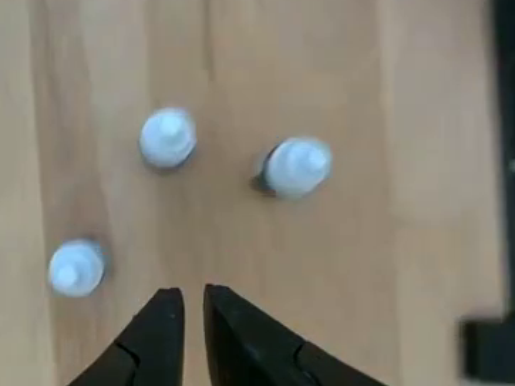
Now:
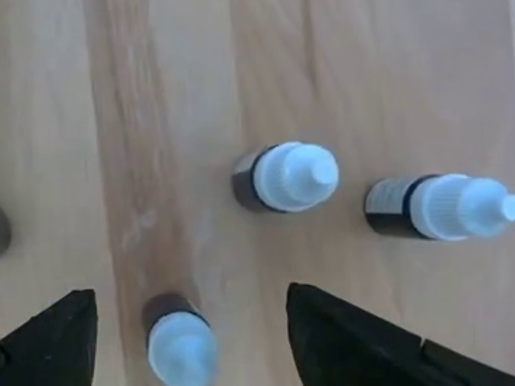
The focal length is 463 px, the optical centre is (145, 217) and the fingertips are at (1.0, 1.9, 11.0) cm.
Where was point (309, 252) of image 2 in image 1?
[203, 209]
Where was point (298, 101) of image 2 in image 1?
[197, 88]
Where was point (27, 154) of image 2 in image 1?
out of view
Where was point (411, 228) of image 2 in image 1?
[267, 185]
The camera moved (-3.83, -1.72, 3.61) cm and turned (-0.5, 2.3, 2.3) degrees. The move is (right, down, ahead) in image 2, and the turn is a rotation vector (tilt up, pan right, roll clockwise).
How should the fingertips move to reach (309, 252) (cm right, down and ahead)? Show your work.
Same point in image 1: (203, 209)
Lens distortion: small
Without the rotation = (203, 209) rotated by (0.5, -2.3, -2.3) degrees = (184, 203)
Shift in x = 184 − 309 = -125 px
Pixels from centre = 184 − 145 = 39 px
Depth = (focal length × move right − pixels from centre × move ahead) ÷ shift = (463 × (-3.83) − 39 × 3.61) ÷ (-125) = (-1773.29 − 140.79) ÷ (-125) = -1914.08 ÷ (-125) = 15.3 cm
Right of the camera = (x − centre x) × depth ÷ focal length = (309 − 145) × 15.3 ÷ 463 = 5.4 cm
Down from the camera = (y − centre y) × depth ÷ focal length = (252 − 217) × 15.3 ÷ 463 = 1.2 cm
From the fingertips = (right, down, depth) − fingertips = (5.4, 1.2, 15.3) − (1.0, 1.9, 11.0) = (4.4, -0.7, 4.3) cm
Would the fingertips close on that exact spot? no
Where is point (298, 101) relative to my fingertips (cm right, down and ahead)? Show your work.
Same point in image 1: (197, 88)
Lens distortion: small
Without the rotation = (197, 88) rotated by (0.5, -2.3, -2.3) degrees = (173, 82)
Shift in x = 173 − 298 = -125 px
Pixels from centre = 173 − 145 = 28 px
Depth = (focal length × move right − pixels from centre × move ahead) ÷ shift = (463 × (-3.83) − 28 × 3.61) ÷ (-125) = (-1773.29 − 101.08) ÷ (-125) = -1874.37 ÷ (-125) = 15.0 cm
Right of the camera = (x − centre x) × depth ÷ focal length = (298 − 145) × 15.0 ÷ 463 = 5.0 cm
Down from the camera = (y − centre y) × depth ÷ focal length = (101 − 217) × 15.0 ÷ 463 = -3.8 cm
From the fingertips = (right, down, depth) − fingertips = (5.0, -3.8, 15.0) − (1.0, 1.9, 11.0) = (4.0, -5.7, 4.0) cm
Would the fingertips close on that exact spot? no
